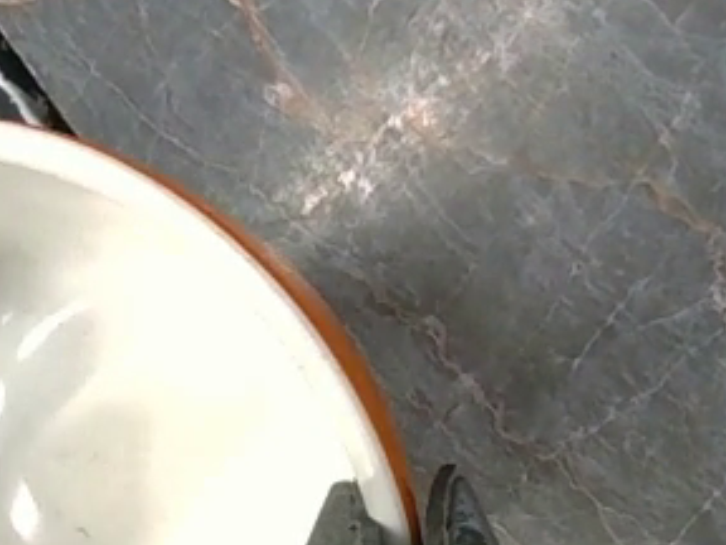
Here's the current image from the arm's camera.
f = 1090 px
Point 621,528 lies at roughly 21.6cm from the camera.
Taking point 167,478 as the reference, point 724,69 is farther away by 3.8cm.
The camera depth at point 553,248 is 22.0cm.
